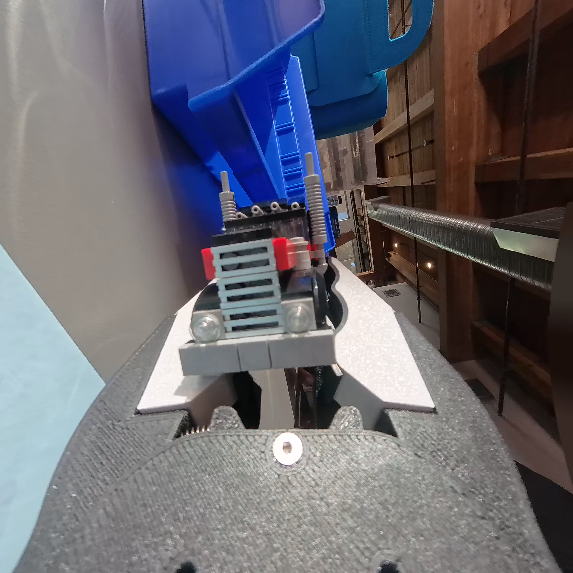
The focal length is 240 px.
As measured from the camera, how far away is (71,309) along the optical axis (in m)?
0.075

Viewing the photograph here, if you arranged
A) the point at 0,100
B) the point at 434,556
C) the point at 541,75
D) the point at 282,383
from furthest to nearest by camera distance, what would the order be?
1. the point at 541,75
2. the point at 282,383
3. the point at 0,100
4. the point at 434,556

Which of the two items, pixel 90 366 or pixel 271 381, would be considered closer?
pixel 90 366

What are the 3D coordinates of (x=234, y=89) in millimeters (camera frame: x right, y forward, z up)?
(-27, 125, 103)

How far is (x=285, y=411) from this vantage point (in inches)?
12.26

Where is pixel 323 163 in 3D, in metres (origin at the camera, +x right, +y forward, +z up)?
(0.252, 1.657, 0.848)

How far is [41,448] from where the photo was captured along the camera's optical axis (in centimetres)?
6.0

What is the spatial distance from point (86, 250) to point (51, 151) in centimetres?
3.3

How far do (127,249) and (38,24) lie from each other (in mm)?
79

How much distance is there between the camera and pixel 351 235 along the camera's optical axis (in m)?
1.895

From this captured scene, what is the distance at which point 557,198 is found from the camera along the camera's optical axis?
2478 millimetres

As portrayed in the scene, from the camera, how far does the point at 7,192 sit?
0.211 feet

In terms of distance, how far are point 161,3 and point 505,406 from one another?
4.647 m

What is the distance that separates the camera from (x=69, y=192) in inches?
3.19

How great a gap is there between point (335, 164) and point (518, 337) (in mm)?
3593

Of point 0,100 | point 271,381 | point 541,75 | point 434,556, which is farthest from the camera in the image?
point 541,75

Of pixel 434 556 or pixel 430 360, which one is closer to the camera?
pixel 434 556

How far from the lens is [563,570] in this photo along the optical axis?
0.201 meters

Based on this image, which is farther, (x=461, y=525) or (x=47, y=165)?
(x=47, y=165)

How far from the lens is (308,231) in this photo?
10.0 centimetres

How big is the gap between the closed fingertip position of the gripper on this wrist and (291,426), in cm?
26.6

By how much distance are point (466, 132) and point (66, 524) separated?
14.310 ft

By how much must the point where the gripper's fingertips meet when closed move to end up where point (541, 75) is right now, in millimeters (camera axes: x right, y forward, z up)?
(2576, 2273, 2111)

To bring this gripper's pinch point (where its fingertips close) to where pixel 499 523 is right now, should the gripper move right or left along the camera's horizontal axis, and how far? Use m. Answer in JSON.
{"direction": "right", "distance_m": 0.038}

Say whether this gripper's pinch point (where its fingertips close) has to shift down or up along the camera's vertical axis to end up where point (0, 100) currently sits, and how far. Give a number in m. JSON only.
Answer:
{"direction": "up", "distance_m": 0.035}

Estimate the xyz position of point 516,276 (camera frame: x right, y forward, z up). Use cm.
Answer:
(197.0, 205.6, 8.3)

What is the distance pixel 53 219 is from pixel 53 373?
0.151 ft
